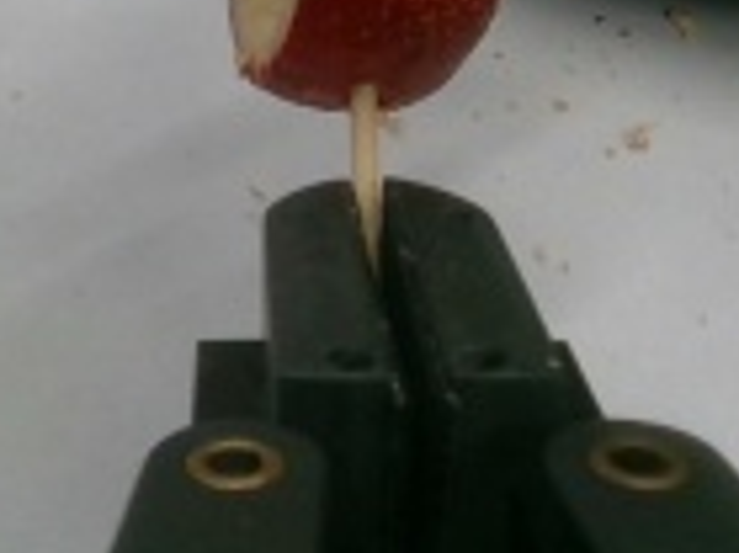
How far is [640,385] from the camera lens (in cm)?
15.6

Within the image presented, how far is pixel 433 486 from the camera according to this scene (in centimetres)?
7.9

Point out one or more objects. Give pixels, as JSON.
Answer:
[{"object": "thin wooden skewer", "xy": [358, 140]}]

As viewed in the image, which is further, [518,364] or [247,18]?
[247,18]

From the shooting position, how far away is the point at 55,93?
166mm

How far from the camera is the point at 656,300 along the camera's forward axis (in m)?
0.164

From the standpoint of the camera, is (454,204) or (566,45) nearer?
(454,204)

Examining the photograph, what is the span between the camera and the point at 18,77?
0.545 feet

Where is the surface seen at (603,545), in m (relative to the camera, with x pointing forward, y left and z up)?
(0.065, -0.012, -0.014)

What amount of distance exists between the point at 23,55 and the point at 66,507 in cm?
7.2

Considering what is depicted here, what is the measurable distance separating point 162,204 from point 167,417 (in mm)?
33

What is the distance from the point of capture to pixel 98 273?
151mm

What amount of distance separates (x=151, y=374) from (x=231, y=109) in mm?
46

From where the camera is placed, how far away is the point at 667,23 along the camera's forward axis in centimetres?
19.6

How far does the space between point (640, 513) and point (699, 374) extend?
0.096m

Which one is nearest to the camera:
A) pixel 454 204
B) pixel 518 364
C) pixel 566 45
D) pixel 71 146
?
pixel 518 364

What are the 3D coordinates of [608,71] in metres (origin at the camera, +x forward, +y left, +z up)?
(0.188, -0.038, 0.033)

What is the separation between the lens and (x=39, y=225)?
0.502 feet
